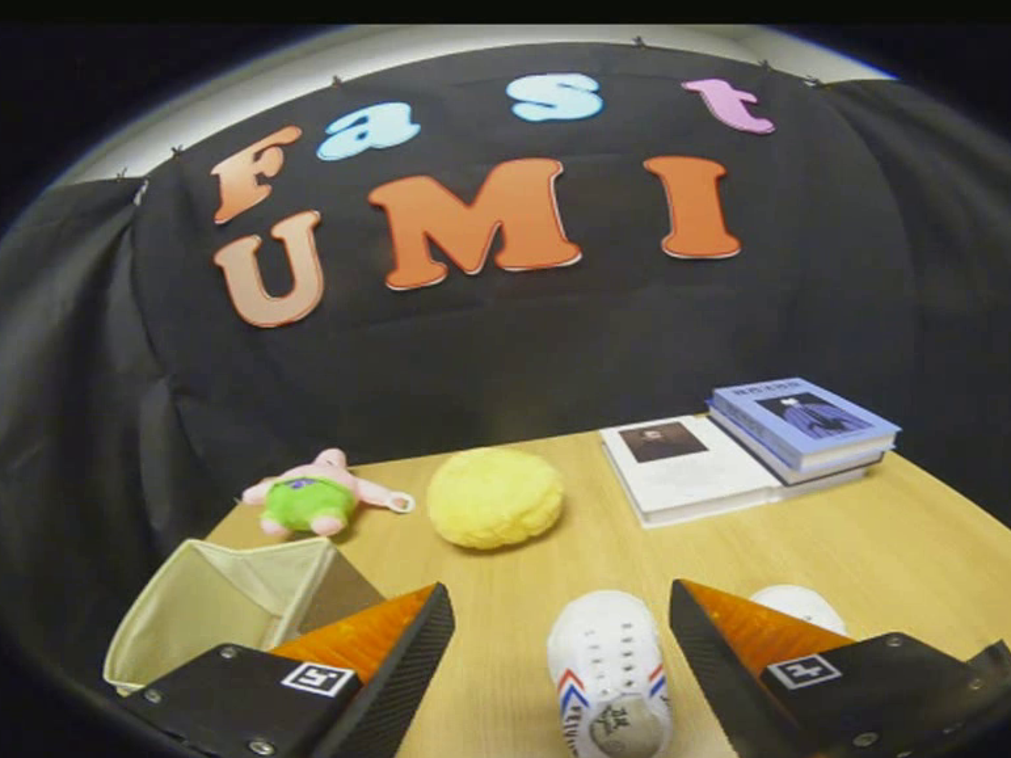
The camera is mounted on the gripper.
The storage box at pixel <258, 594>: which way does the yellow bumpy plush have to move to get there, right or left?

left

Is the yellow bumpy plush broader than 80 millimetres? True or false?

true

